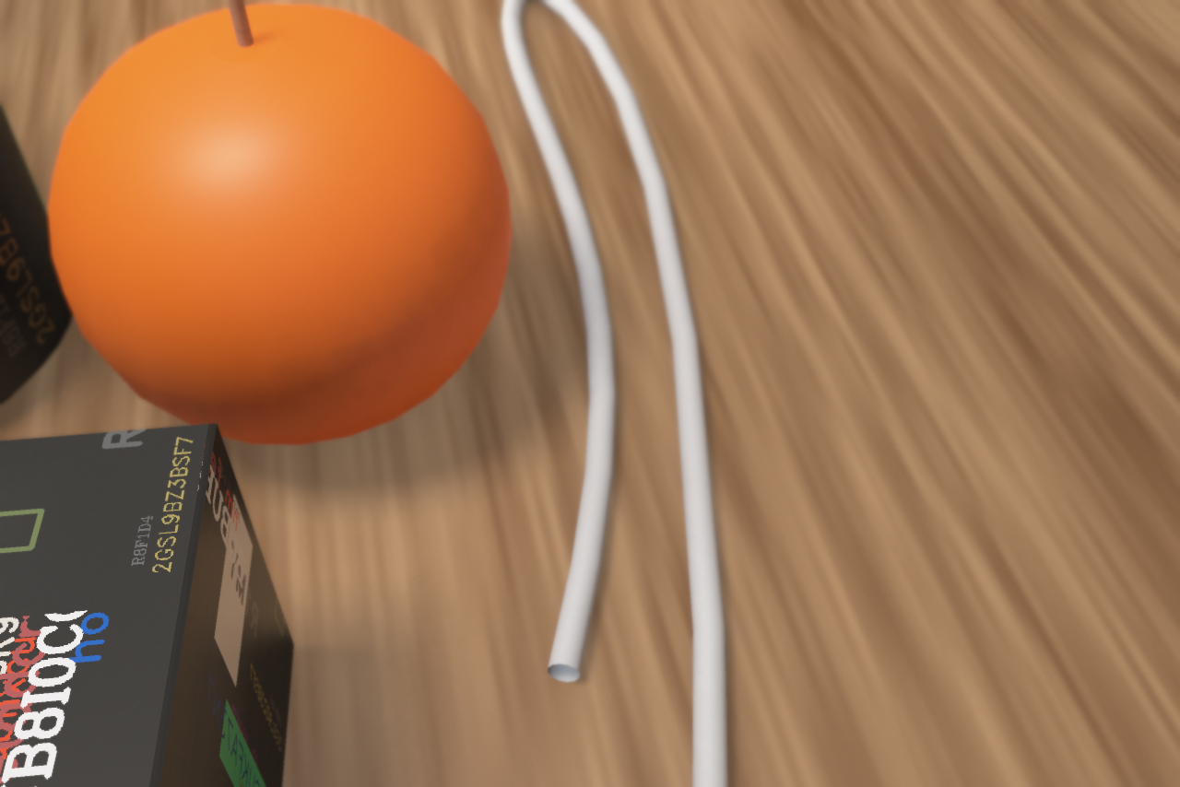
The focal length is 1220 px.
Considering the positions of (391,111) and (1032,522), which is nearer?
(391,111)

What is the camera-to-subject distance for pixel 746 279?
0.858 ft

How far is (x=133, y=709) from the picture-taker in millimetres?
130

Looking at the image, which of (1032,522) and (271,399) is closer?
(271,399)

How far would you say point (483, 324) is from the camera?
214mm

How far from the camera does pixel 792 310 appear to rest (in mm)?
255

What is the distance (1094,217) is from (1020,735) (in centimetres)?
13.6

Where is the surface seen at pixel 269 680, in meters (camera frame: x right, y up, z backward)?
(-0.047, -0.042, -0.179)

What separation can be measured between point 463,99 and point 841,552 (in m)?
0.102

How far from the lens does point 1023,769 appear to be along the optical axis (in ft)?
0.600

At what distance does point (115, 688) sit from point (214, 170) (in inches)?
3.17

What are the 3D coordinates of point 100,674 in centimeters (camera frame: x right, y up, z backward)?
(-5.4, -3.1, -13.3)

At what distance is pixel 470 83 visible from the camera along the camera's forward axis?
31.7 cm

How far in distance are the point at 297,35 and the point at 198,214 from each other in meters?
0.036

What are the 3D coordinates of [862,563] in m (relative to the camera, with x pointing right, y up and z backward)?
(0.047, -0.029, -0.209)

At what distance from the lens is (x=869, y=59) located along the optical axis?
323 mm

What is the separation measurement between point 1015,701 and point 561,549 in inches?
3.06

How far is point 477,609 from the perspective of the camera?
204 millimetres

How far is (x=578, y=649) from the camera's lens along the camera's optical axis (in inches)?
7.60

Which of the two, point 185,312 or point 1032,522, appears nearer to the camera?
point 185,312
